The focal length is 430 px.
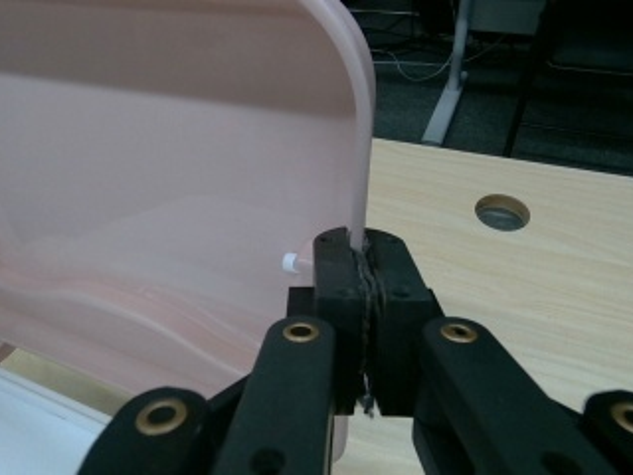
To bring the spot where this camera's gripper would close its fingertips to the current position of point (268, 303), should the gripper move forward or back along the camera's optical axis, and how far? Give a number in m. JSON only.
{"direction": "forward", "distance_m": 0.059}

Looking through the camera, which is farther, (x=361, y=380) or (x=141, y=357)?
(x=141, y=357)

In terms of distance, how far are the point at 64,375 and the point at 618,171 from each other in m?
1.54

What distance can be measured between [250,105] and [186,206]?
0.06 metres

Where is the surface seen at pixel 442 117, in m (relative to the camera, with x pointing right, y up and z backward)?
(0.453, 0.432, -1.547)

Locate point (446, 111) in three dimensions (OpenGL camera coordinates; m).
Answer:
(0.475, 0.460, -1.569)

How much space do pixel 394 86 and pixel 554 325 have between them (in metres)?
1.62

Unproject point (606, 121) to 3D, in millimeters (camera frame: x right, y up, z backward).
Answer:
(1015, 406, -1492)

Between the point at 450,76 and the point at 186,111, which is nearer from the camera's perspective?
the point at 186,111

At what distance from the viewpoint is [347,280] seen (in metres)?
0.09

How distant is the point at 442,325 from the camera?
73 mm

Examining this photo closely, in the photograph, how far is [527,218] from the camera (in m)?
0.40

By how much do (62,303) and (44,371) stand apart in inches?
7.10

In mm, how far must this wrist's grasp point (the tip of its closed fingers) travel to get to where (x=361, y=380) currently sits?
36

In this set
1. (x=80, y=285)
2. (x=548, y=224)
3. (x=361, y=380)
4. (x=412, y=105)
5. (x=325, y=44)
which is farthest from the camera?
(x=412, y=105)

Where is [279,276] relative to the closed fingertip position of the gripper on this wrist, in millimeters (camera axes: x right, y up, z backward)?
(-23, -6, -52)

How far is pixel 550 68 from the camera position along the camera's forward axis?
103.5 centimetres

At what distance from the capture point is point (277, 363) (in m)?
0.06

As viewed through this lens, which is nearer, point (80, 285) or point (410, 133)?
point (80, 285)

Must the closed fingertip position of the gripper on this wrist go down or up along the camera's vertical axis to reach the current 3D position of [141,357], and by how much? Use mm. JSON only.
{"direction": "down", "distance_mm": 46}

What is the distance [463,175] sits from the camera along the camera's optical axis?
1.469 feet

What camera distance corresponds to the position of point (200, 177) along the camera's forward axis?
162 millimetres

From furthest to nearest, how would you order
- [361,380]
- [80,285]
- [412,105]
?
[412,105], [80,285], [361,380]

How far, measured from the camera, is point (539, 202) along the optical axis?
1.350 ft

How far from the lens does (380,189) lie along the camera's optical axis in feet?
1.45

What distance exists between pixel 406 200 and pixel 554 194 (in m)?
0.14

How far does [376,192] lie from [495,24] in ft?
4.41
